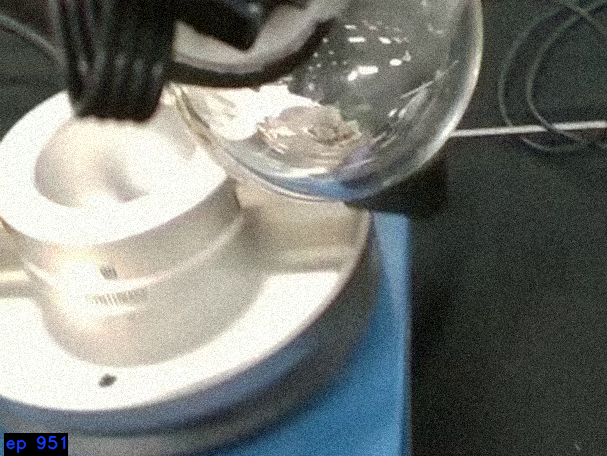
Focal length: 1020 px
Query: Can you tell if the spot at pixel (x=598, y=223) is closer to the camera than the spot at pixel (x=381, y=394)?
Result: Nope
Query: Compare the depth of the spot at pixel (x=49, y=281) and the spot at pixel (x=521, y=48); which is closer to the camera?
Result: The spot at pixel (x=49, y=281)
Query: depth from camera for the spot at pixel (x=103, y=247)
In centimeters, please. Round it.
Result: 28 centimetres
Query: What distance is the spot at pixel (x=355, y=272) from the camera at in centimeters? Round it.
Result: 29 centimetres
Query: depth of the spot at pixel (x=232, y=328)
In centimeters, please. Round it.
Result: 28 centimetres
